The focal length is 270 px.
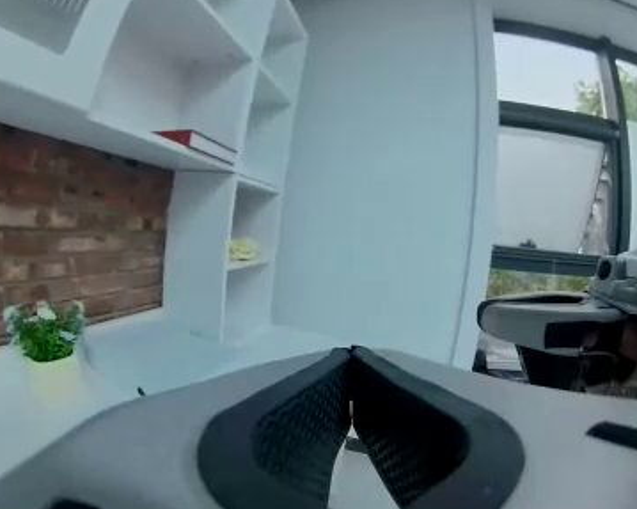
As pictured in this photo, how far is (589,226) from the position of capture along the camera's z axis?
1.142m

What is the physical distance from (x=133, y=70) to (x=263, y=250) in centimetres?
68.3

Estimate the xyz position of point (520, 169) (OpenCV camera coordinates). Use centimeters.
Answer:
(114.8, -45.8, 123.3)

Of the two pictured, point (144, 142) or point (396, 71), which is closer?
point (144, 142)

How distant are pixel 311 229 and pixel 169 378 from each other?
0.864 metres

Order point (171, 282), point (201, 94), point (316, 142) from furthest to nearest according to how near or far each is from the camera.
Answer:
point (316, 142) → point (171, 282) → point (201, 94)

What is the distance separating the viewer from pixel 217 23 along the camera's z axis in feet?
1.528

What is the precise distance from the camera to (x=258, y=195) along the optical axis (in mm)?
949

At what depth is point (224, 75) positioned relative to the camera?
0.641 m

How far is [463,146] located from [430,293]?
67.6 centimetres

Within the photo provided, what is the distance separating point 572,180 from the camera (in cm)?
114.3

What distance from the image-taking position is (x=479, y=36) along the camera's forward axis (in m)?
0.938

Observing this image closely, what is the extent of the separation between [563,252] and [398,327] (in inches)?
41.83

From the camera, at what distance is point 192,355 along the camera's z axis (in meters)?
0.608

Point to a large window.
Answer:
(554,178)

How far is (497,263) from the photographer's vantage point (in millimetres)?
1294

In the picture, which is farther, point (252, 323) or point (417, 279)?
point (417, 279)

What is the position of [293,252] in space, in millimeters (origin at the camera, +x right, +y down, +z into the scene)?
(-116, -7, 1261)
